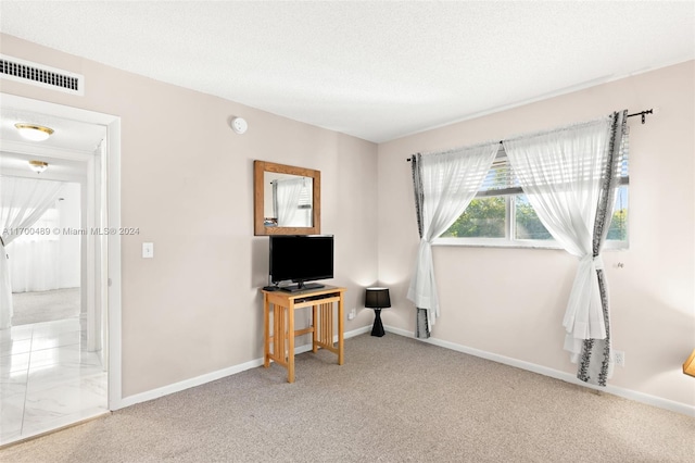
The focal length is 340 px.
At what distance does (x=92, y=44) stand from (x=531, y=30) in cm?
283

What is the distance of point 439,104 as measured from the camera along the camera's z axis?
3.38m

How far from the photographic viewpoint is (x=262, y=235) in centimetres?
346

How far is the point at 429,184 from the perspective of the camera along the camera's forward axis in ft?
13.4

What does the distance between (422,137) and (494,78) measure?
4.76 ft

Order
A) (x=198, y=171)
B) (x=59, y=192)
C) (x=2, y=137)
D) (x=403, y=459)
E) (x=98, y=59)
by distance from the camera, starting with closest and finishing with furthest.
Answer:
(x=403, y=459)
(x=98, y=59)
(x=198, y=171)
(x=2, y=137)
(x=59, y=192)

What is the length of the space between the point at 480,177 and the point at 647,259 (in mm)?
1550

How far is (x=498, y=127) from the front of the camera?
352 centimetres

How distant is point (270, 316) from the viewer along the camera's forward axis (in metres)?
3.51

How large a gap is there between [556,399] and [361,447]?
1.69m

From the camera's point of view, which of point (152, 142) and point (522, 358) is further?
point (522, 358)

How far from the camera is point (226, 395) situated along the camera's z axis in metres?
2.79

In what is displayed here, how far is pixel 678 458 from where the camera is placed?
2.02 m

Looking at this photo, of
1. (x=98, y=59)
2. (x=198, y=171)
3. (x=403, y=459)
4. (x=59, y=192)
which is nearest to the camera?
(x=403, y=459)

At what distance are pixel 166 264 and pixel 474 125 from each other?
10.9 ft

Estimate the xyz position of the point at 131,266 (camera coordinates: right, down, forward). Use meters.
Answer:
(-1.67, 0.27, 2.65)

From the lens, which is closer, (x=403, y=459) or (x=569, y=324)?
(x=403, y=459)

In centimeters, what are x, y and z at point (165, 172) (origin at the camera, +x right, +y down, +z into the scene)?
(-150, -49, 283)

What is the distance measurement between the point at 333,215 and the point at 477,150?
1.77 m

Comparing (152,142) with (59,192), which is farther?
(59,192)

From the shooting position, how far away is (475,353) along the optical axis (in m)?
3.70

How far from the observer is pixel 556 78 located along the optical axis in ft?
9.18

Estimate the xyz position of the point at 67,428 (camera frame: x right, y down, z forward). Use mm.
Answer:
(-1876, 1322, 2299)
